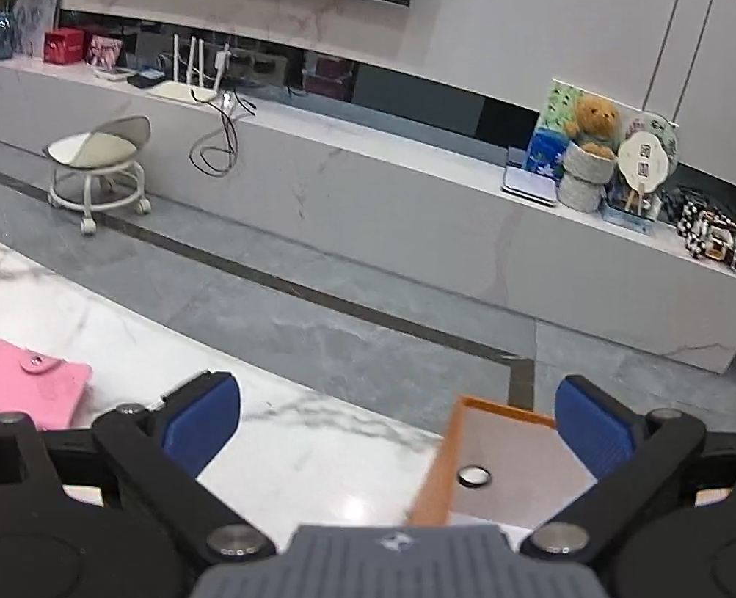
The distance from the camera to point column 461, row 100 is 1.51 metres.
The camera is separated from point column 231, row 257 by 1.42 metres.
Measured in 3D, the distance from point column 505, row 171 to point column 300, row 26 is 0.76 metres.
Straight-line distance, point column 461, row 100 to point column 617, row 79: 0.46 metres.
